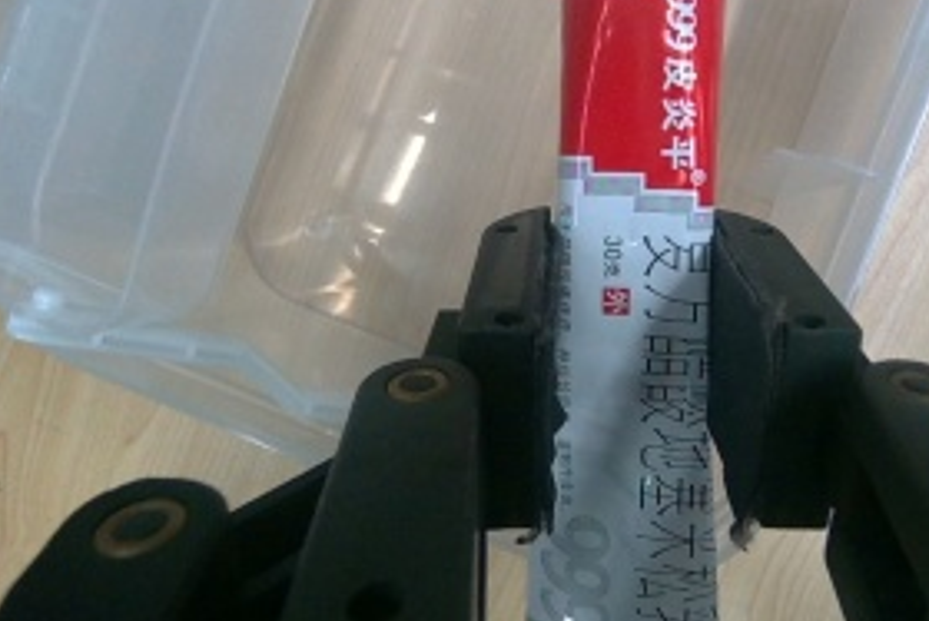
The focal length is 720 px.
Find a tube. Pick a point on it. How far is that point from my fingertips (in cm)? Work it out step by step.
Where the fingertips would meet: at (622, 297), depth ≈ 11.4 cm
Tube: at (622, 589), depth ≈ 10.0 cm
Ahead = object depth - fingertip depth = 10.0 - 11.4 = -1.4 cm
Right of the fingertips ≈ -0.1 cm
Down from the fingertips ≈ 4.0 cm
Straight-line distance = √(ahead² + right² + down²) = √((-1.4)² + (-0.1)² + 4.0²) = 4.2 cm
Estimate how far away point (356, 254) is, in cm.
26.2
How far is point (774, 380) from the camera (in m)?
0.078
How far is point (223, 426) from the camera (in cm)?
26.9
